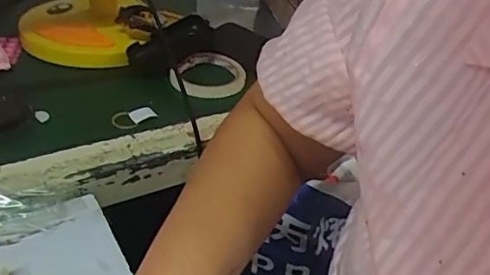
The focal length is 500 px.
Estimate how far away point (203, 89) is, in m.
0.628
